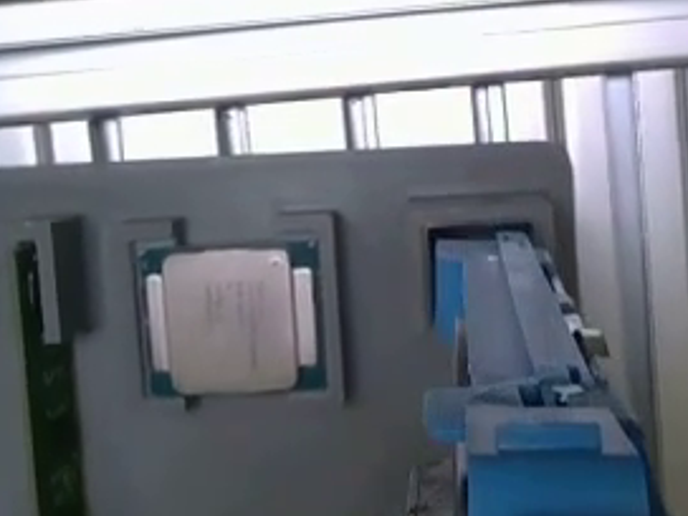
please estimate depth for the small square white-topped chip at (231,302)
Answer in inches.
11.4 in
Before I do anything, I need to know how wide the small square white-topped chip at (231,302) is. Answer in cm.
3.8 cm
